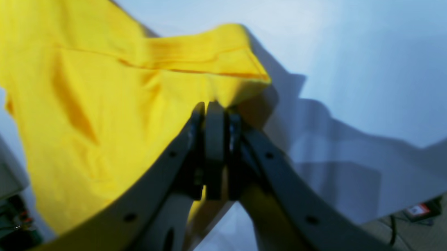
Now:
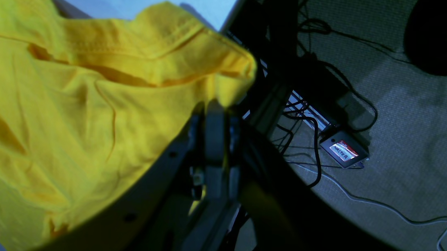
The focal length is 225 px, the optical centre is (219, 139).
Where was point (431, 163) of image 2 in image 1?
out of view
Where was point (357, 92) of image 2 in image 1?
hidden
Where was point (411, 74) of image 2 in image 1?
out of view
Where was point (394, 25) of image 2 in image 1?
out of view
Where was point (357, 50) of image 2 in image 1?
hidden
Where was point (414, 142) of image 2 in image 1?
out of view
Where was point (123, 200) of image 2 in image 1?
on the gripper
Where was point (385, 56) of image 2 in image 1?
out of view
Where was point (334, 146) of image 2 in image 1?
hidden
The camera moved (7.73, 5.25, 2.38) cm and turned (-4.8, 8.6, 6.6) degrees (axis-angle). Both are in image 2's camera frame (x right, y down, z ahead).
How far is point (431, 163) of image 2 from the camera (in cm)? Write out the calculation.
Match in image 1: out of view, so can't triangulate
Depth ~ 62.7 cm
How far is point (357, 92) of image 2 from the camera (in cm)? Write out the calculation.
Match in image 1: hidden, so can't triangulate
Depth ~ 60.8 cm
